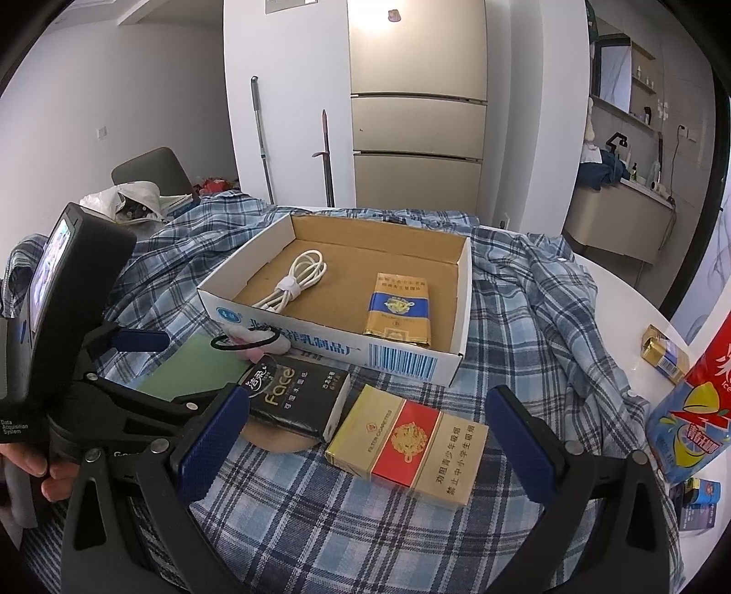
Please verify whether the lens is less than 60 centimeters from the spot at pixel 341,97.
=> No.
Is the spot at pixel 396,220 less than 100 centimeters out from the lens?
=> Yes.
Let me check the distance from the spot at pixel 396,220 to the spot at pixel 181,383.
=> 34.9 centimeters.
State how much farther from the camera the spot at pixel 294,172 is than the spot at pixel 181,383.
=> 143.6 centimeters.
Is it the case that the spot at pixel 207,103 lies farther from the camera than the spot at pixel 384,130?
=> Yes.
